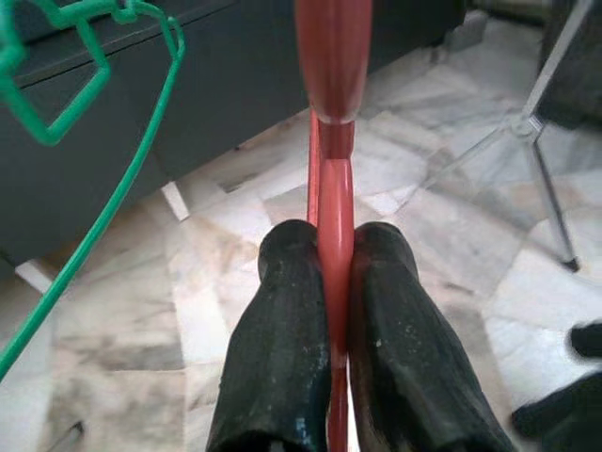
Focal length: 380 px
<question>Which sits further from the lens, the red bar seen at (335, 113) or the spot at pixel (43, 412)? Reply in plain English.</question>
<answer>The spot at pixel (43, 412) is the more distant one.</answer>
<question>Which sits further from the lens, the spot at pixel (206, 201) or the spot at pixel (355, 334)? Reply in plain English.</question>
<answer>The spot at pixel (206, 201) is the more distant one.</answer>
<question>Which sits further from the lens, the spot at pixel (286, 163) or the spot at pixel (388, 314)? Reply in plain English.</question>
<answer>The spot at pixel (286, 163) is the more distant one.</answer>
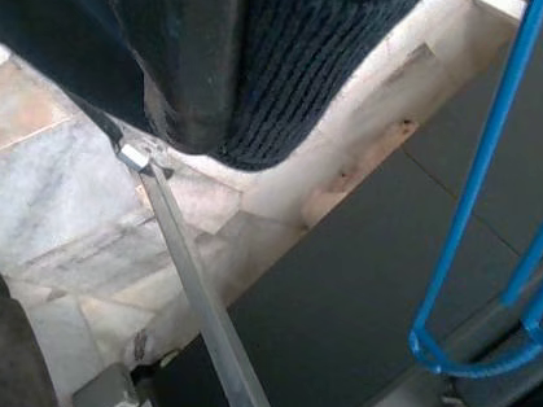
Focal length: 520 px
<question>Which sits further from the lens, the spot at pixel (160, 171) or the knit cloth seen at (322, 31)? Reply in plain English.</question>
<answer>The spot at pixel (160, 171) is the more distant one.</answer>
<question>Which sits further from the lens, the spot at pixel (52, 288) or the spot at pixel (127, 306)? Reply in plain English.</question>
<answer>The spot at pixel (127, 306) is the more distant one.</answer>
